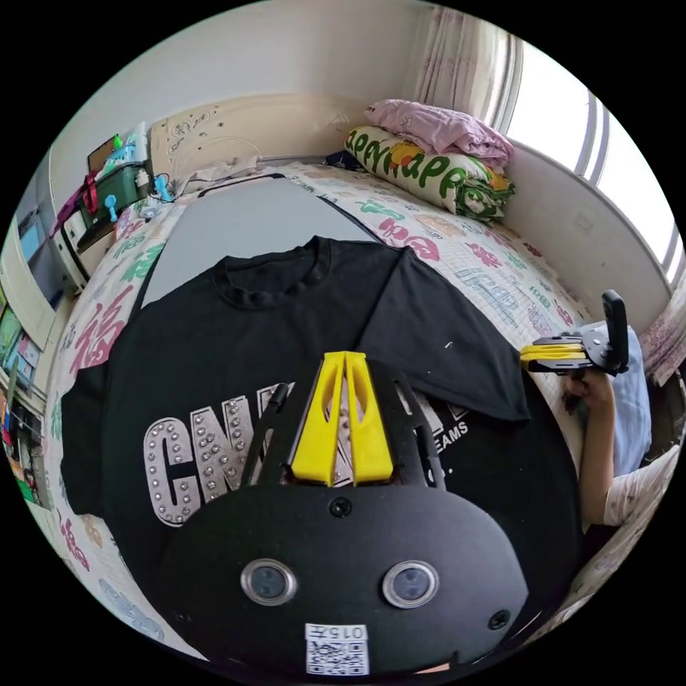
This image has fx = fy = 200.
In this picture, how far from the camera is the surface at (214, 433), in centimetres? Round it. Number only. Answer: 20
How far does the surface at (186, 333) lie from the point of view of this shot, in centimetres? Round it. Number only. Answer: 26
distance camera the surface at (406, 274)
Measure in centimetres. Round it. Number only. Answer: 37
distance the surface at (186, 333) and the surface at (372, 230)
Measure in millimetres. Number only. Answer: 546
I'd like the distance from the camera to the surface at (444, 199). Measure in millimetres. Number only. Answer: 840
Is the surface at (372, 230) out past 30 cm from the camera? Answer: Yes.
